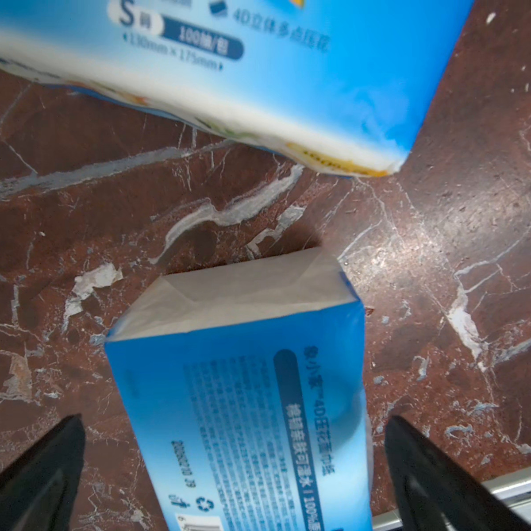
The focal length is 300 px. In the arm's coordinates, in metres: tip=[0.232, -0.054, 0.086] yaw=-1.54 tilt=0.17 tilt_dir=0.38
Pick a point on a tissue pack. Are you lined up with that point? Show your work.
Tissue pack: at (241, 390)
Going straight down, the gripper lands at: (239, 415)
Gap right in the image ≈ 0.000 m
Gap up in the image ≈ 0.010 m
Image right, in the arm's axes = (cos(yaw), sin(yaw)) = (cos(-1.54), sin(-1.54)) = (0.031, -1.000)
Image up, in the arm's axes = (-sin(yaw), cos(yaw)) = (1.000, 0.031)
Move = gap right × image right + gap up × image up = 0.000 × (0.031, -1.000) + 0.010 × (1.000, 0.031) = (0.010, 0.000) m
Target = tip + move = (0.232, -0.054) + (0.010, 0.000) = (0.242, -0.054) m
Length of the move = √(0.010² + 0.000²) = 0.010 m
Lined up (within 0.02 m)? 0.010 < 0.02, so yes
